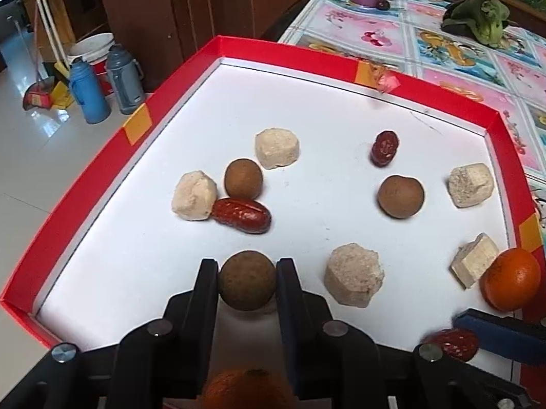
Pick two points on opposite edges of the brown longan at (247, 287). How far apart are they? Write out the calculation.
Physical span ≈ 2.4 cm
Edges: (247, 250), (247, 313)
Apparent span = 313 - 250 = 63 px
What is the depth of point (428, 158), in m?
0.20
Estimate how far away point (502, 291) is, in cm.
11.3
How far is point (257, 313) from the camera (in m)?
0.13
